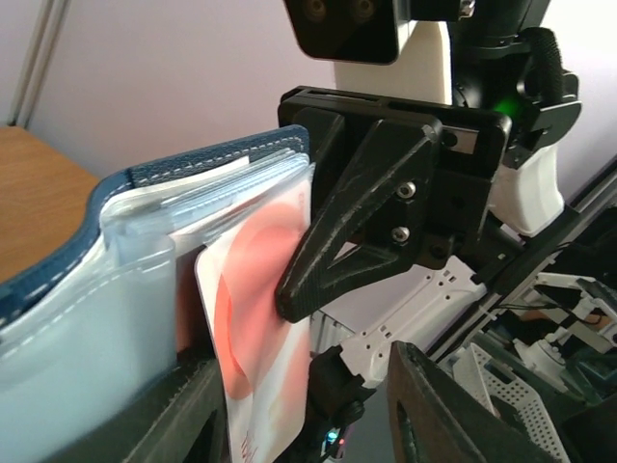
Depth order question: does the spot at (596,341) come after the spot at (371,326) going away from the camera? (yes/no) Yes.
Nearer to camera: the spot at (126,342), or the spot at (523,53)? The spot at (126,342).
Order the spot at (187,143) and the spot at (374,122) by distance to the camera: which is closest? The spot at (374,122).
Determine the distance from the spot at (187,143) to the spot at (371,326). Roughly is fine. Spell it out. Fifty centimetres.
